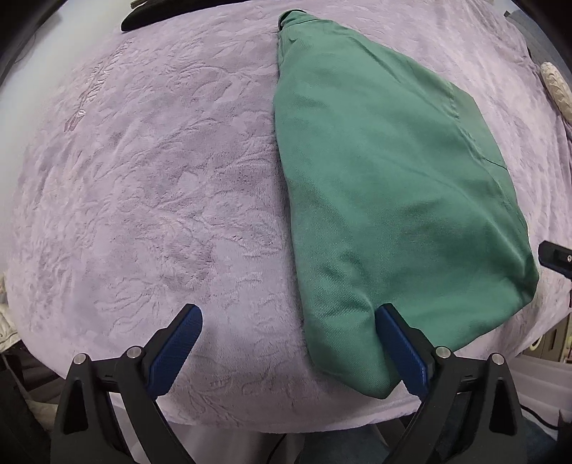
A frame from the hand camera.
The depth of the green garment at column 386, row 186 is 118mm.
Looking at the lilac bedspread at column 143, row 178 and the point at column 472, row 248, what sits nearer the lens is the point at column 472, row 248.
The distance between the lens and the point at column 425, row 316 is 111mm.
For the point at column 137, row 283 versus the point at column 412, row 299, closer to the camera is the point at column 412, row 299.
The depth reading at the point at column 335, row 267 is 110mm.
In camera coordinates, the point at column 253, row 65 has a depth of 184mm.
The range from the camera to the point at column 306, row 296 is 115mm.
